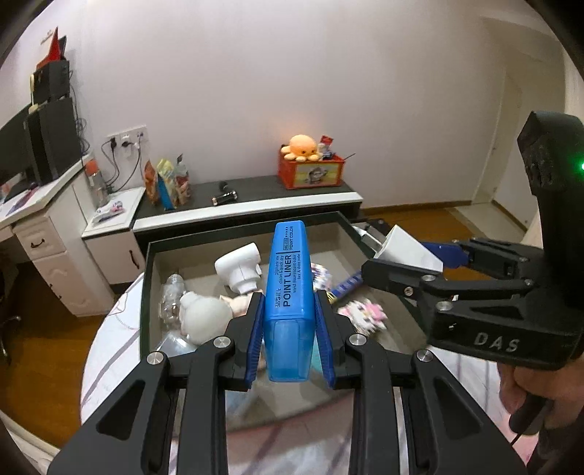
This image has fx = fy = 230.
Query: How far does the highlighter located at (289, 281) sit from the spot at pixel (347, 314)?
A) 248mm
B) 138mm
C) 42mm
D) 76mm
Result: B) 138mm
Query: Depth check: which is nearer the camera, the spot at pixel (300, 119) or the spot at pixel (117, 250)?
A) the spot at pixel (300, 119)
B) the spot at pixel (117, 250)
Result: B) the spot at pixel (117, 250)
Query: From the camera, how far is the highlighter located at (289, 281)?
A) 44mm
B) 117mm
C) 72mm
Result: B) 117mm
Query: Give me the range from the camera to the spot at pixel (460, 228).
A) 1802mm
B) 2713mm
Result: A) 1802mm
